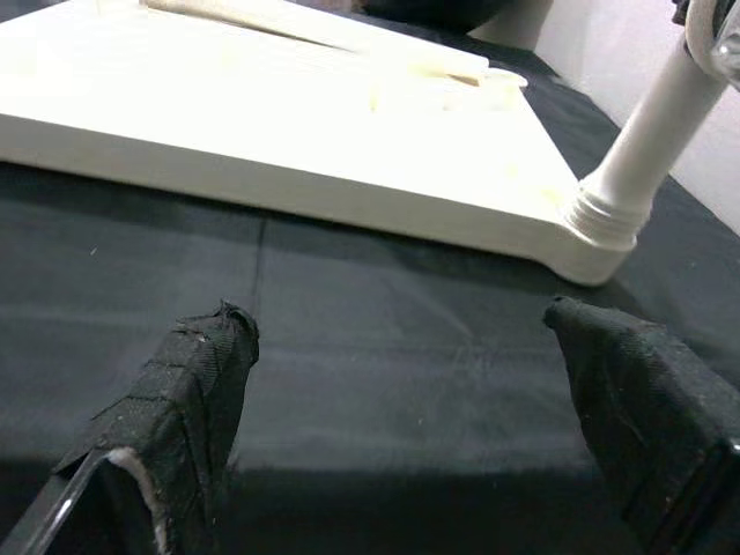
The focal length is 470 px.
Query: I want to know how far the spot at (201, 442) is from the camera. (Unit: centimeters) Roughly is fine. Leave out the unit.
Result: 7
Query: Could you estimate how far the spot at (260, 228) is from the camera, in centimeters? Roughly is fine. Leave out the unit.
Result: 28
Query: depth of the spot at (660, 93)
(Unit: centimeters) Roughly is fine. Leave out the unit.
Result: 26
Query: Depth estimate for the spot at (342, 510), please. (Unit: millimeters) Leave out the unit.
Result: 176
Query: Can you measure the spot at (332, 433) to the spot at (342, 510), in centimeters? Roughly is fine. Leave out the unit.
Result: 3
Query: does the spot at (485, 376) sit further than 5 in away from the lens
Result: Yes
